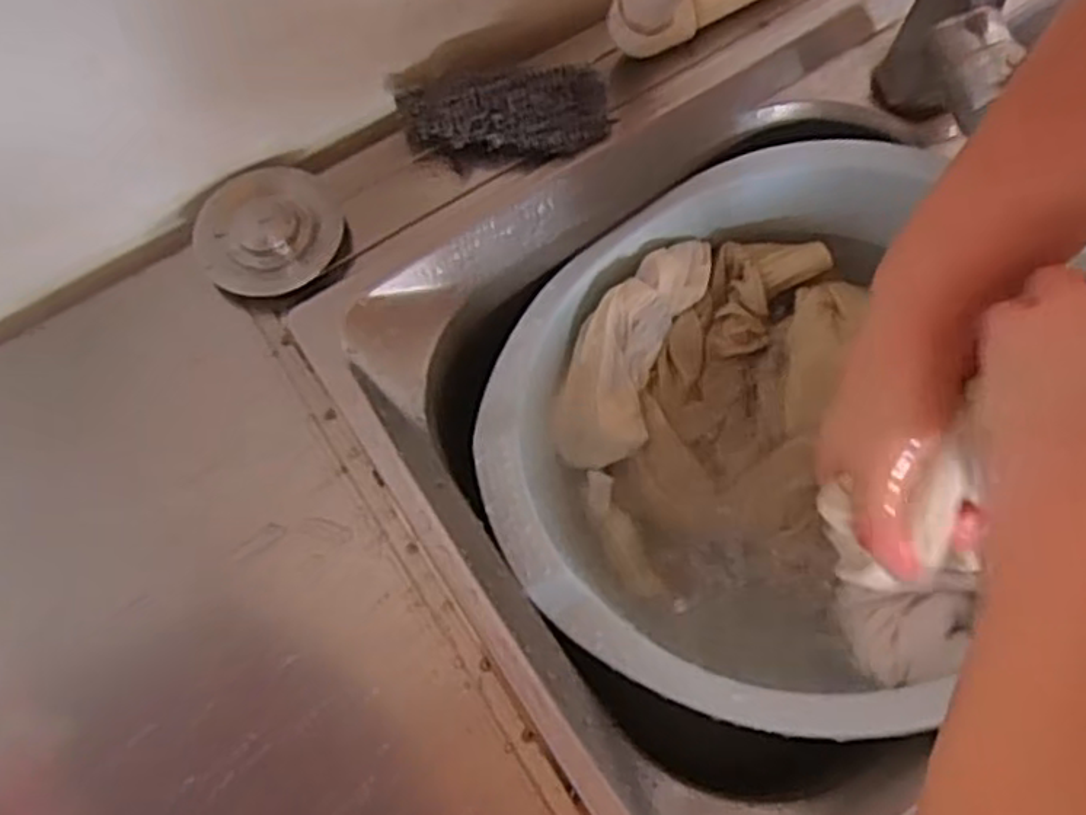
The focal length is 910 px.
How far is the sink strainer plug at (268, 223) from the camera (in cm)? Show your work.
Opposite edges: (192, 232), (344, 231)
Real size parallel to the image plane ≈ 8.9 cm
Apparent size = √((344 − 192)² + (232 − 231)²) = 152 px
Distance from the camera = focal length × real size / apparent size = 910 × 8.9 / 152 = 53.3 cm
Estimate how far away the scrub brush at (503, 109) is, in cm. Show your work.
Opposite edges: (404, 135), (608, 99)
Real size parallel to the image plane ≈ 12.3 cm
Apparent size = √((608 − 404)² + (135 − 99)²) = 207 px
Distance from the camera = focal length × real size / apparent size = 910 × 12.3 / 207 = 54.1 cm
